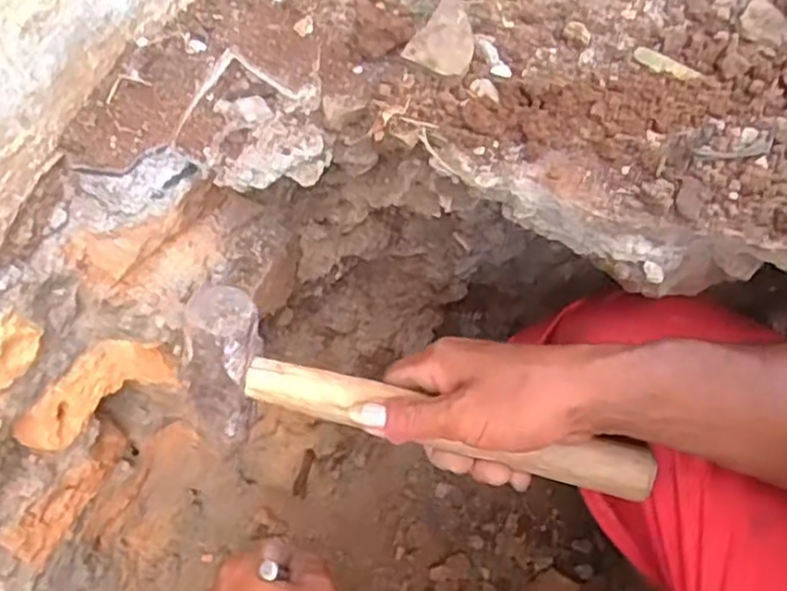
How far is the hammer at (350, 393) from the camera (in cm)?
42.2
